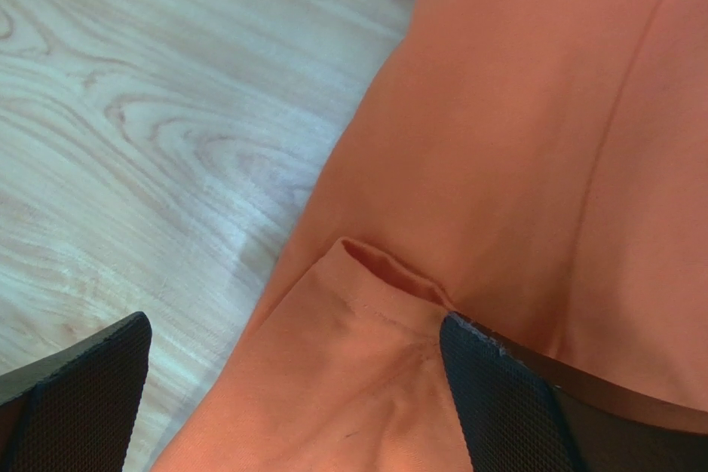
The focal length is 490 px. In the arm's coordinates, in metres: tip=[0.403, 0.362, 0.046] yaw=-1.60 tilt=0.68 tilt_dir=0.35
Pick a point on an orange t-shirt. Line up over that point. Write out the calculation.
Orange t-shirt: pixel (356, 375)
Spot straight below the gripper: (310, 302)
Offset right in the image ~ 0.017 m
Offset up in the image ~ -0.024 m
Image right, in the arm's axes = (cos(yaw), sin(yaw)) = (cos(-1.60), sin(-1.60)) = (-0.029, -1.000)
Image up, in the arm's axes = (-sin(yaw), cos(yaw)) = (1.000, -0.029)
Move = offset right * image right + offset up * image up = 0.017 * (-0.029, -1.000) + (-0.024) * (1.000, -0.029) = (-0.024, -0.016) m
Target = tip + move = (0.403, 0.362) + (-0.024, -0.016) = (0.379, 0.346) m
Distance to move = sqrt((-0.024)**2 + (-0.016)**2) = 0.029 m
Lined up to begin with (within 0.02 m)? 0.029 >= 0.02, so no
